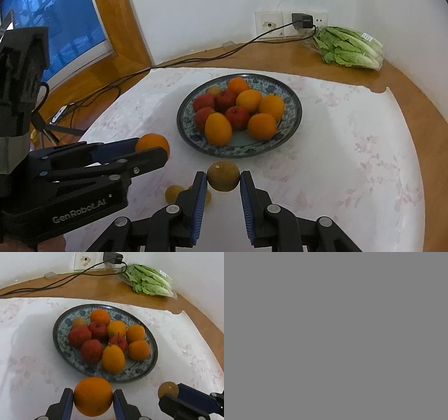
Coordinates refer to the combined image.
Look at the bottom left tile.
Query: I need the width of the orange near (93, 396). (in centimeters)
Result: 3.2
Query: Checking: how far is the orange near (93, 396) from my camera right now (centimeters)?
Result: 11.0
